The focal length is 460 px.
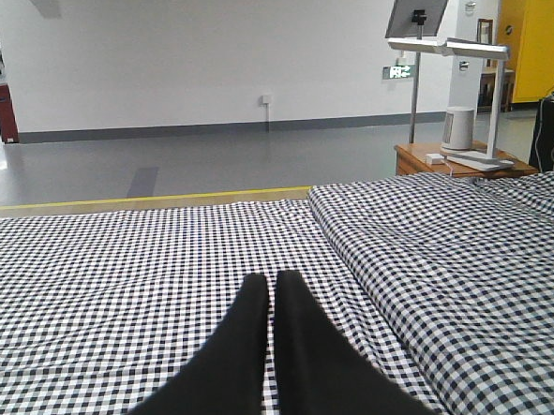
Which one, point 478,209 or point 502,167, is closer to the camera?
point 478,209

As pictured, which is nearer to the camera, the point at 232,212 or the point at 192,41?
the point at 232,212

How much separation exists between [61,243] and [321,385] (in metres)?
1.322

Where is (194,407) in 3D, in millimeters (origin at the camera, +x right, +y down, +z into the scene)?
(-11, 27, 65)

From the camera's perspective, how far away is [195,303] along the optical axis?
97.3cm

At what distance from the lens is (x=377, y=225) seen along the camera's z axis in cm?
118.4

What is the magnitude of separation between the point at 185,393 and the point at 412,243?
1051 mm

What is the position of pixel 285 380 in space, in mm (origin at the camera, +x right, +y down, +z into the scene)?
(2, 35, 95)

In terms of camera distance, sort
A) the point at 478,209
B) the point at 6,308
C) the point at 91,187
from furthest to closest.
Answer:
the point at 91,187 > the point at 478,209 > the point at 6,308

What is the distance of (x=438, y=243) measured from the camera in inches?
41.67

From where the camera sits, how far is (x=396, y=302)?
86.7cm

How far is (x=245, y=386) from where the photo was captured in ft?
0.231

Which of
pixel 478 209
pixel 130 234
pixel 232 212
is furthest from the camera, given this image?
pixel 232 212

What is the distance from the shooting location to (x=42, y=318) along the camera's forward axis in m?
0.925

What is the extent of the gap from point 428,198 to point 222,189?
1.998m

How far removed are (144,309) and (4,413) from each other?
30.1 cm

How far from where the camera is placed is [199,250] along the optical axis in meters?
1.194

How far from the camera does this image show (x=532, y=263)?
0.919 m

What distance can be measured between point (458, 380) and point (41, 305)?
799 mm

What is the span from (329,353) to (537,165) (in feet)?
8.632

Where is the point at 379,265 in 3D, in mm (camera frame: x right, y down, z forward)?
(212, 120, 975)

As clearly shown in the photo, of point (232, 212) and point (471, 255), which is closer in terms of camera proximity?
point (471, 255)

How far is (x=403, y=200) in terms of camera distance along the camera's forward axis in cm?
129.3
